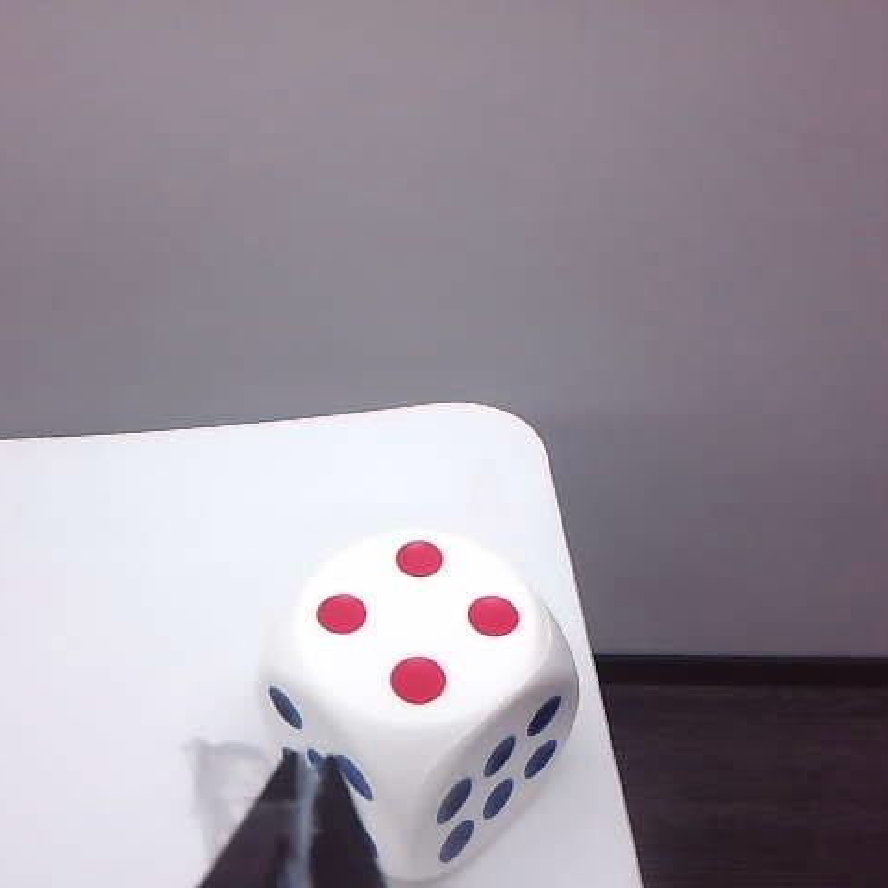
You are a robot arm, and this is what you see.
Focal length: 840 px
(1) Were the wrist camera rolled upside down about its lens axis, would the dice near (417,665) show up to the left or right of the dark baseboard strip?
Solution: Right.
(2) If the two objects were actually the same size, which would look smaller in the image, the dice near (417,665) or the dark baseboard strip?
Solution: The dark baseboard strip.
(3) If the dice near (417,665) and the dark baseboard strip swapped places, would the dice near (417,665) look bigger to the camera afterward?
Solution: No.
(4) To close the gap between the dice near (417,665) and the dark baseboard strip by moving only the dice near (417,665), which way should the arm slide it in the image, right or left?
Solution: Right.
